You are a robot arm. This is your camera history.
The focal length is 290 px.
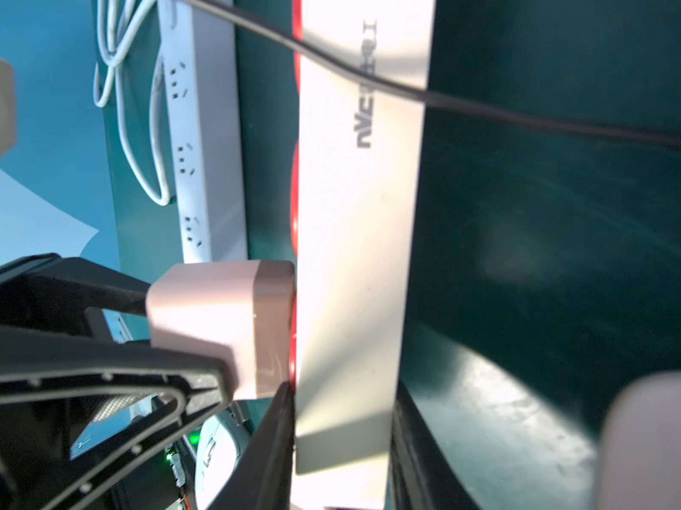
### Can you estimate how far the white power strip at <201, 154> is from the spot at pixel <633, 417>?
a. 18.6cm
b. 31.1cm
a. 18.6cm

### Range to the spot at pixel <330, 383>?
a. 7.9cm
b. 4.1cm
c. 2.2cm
a. 7.9cm

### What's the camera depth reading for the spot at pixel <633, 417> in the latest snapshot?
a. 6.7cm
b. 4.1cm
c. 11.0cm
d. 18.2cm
a. 6.7cm

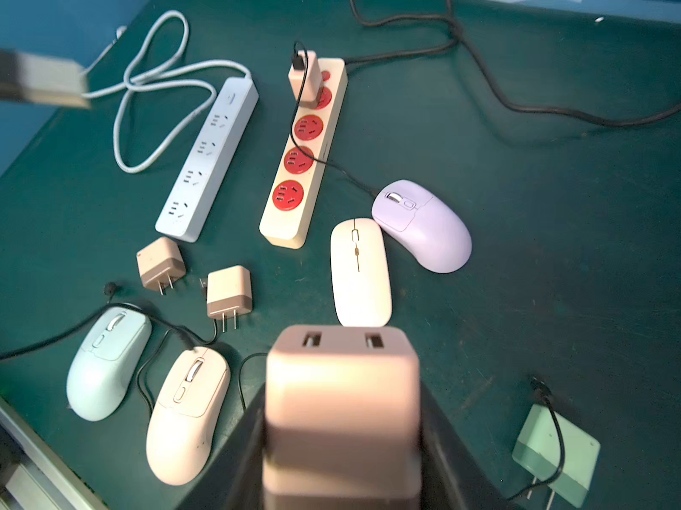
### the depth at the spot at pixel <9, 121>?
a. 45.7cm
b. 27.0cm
a. 45.7cm

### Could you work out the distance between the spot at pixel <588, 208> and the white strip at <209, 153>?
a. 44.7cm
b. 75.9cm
a. 44.7cm

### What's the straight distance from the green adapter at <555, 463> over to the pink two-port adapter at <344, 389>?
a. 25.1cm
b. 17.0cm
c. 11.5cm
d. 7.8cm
a. 25.1cm

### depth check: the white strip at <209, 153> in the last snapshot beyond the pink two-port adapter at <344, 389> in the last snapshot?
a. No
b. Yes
b. Yes

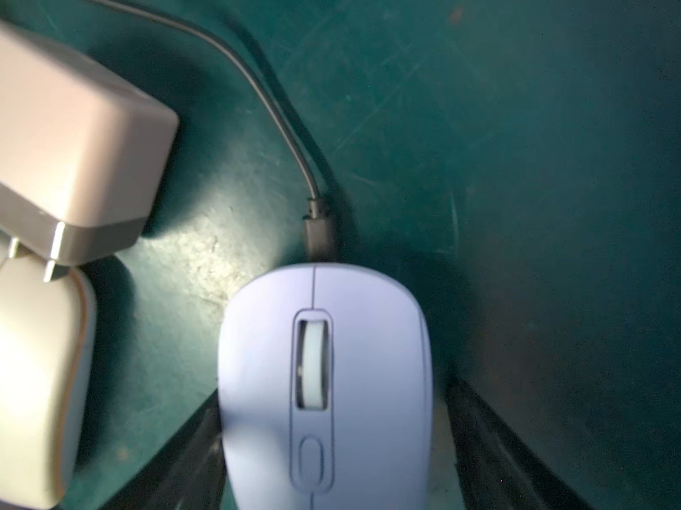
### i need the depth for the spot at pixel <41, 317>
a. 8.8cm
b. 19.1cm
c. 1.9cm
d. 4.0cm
a. 8.8cm

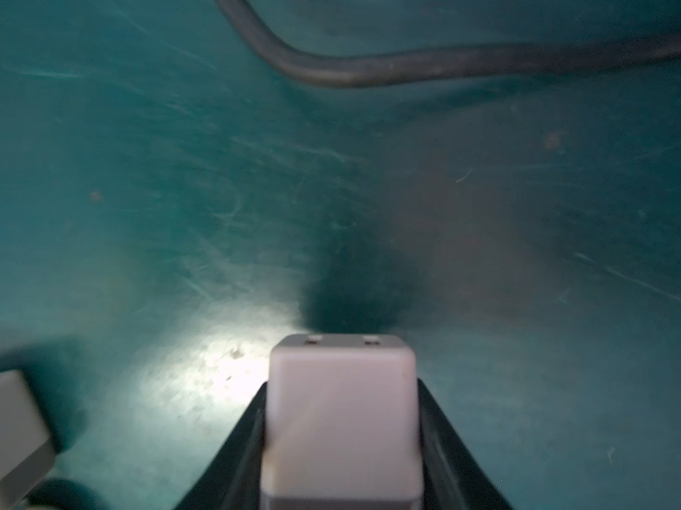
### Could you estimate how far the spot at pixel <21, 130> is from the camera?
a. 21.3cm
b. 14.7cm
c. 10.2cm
c. 10.2cm

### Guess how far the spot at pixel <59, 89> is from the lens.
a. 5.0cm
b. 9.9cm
b. 9.9cm

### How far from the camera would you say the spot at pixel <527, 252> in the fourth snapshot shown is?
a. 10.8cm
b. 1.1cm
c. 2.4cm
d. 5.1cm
a. 10.8cm

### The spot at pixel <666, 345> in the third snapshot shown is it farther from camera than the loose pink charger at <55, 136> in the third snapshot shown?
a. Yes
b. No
a. Yes

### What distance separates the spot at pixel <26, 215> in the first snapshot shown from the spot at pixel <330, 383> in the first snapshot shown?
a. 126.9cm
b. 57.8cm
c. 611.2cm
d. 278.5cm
b. 57.8cm

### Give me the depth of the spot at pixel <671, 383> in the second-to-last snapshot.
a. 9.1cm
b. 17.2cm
a. 9.1cm

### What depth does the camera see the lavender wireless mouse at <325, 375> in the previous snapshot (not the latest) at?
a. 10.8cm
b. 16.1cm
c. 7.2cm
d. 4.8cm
c. 7.2cm

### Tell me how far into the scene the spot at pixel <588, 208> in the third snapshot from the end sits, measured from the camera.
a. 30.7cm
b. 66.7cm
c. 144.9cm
a. 30.7cm

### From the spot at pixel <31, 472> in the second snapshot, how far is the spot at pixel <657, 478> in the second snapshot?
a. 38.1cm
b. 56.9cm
b. 56.9cm

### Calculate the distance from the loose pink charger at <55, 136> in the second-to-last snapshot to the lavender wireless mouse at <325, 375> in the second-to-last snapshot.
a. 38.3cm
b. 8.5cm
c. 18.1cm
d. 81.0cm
b. 8.5cm

